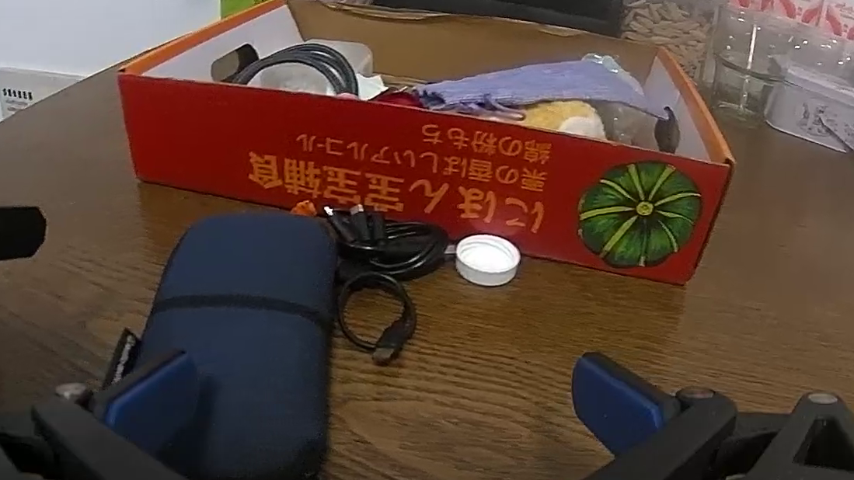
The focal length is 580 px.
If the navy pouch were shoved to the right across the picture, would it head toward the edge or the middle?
the middle

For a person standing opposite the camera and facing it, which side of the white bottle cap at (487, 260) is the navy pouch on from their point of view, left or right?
right

